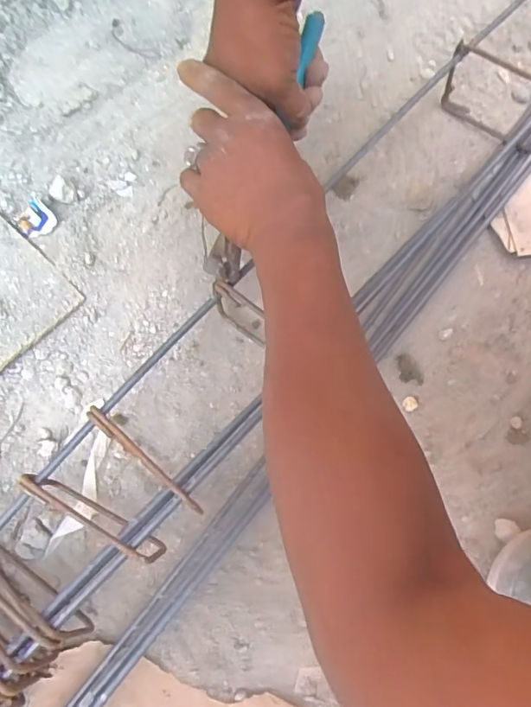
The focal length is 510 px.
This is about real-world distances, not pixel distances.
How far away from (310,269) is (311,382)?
72mm

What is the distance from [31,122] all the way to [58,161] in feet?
0.17

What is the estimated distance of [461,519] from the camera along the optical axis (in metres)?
0.43

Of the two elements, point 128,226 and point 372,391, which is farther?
point 128,226

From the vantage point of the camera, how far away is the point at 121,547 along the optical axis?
34.1 cm

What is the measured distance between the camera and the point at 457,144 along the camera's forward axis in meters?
0.52

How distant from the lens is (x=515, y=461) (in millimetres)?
441

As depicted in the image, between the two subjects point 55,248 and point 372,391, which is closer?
point 372,391

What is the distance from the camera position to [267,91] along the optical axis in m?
0.35

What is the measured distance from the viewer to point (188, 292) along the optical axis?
0.47 meters

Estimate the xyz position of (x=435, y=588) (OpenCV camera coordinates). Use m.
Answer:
(0.053, 0.074, 0.162)

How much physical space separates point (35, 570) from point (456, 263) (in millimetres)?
447

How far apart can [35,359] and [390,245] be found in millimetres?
344

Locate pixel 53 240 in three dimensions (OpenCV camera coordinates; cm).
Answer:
(-19.9, -10.6, 48.1)

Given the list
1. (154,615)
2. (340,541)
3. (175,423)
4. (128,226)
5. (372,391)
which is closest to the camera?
(340,541)

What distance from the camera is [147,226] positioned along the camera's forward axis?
0.49 metres

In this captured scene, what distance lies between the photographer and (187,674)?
1.270 ft

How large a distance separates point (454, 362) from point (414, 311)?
0.190 feet

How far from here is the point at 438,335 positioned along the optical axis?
467mm

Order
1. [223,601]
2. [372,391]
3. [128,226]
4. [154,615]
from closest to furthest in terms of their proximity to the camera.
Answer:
[372,391] → [154,615] → [223,601] → [128,226]

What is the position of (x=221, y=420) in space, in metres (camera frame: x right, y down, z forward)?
(-0.038, 0.059, 0.451)

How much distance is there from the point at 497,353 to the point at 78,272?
38.9 cm

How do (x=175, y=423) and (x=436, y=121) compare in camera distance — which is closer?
(x=175, y=423)
